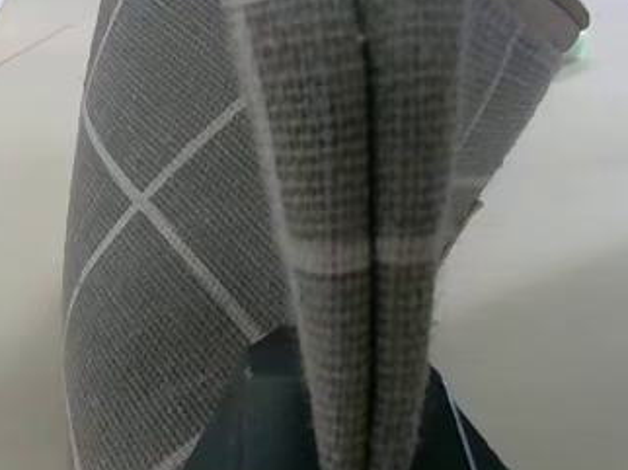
Not the pixel distance, the real one: how far is the point at (x=174, y=78) from the point at (x=114, y=274) in mm? Leave out the unit.

31

Depth check: is the point at (x=211, y=149) in front of the point at (x=350, y=465) from the camera's point of view? (yes/no)

No

I want to know how far the point at (x=211, y=149) is from the point at (x=225, y=277). [mm] Leave out the unit.

19

What depth does the camera see the point at (x=114, y=274) at in mm? Leave out the unit.

114

Judging from the image, how far is the point at (x=350, y=465) from the point at (x=176, y=277) in mm? Leave out the unit.

54

What is the distance between the camera and the point at (x=225, y=277) in mm? Leave out the unit.

104

What depth does the camera see the point at (x=176, y=277) at in mm? Leave out the unit.

108

